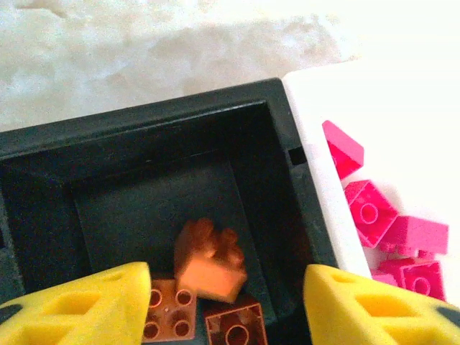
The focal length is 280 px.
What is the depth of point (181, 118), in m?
0.109
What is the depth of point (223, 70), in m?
0.200
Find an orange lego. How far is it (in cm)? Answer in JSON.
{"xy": [237, 323], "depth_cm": 15.3}
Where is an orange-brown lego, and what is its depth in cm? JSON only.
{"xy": [208, 255], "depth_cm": 14.5}
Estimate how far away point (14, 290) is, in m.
0.089
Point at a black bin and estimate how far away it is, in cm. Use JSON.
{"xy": [103, 188], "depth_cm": 16.9}
